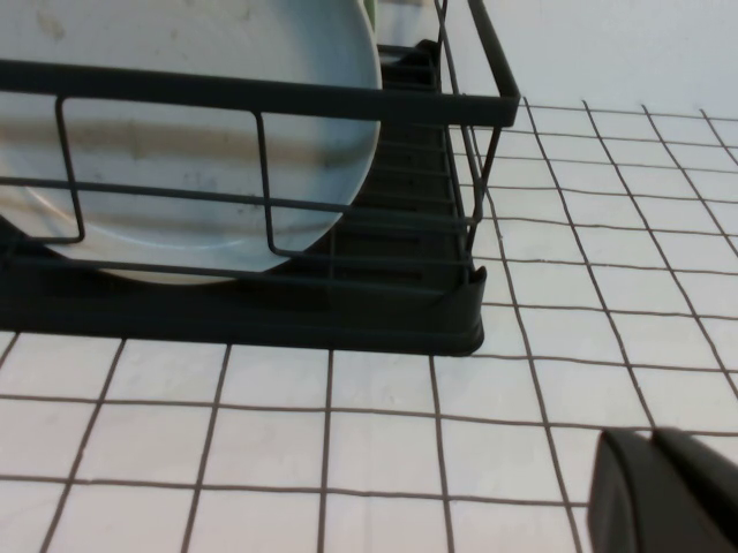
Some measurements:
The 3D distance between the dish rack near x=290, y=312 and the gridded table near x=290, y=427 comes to 6 centimeters.
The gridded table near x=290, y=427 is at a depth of 31 centimeters.
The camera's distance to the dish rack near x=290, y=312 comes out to 35 centimeters.
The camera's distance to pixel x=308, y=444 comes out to 30 centimeters.
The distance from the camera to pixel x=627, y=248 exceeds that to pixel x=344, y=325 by 10 centimeters.
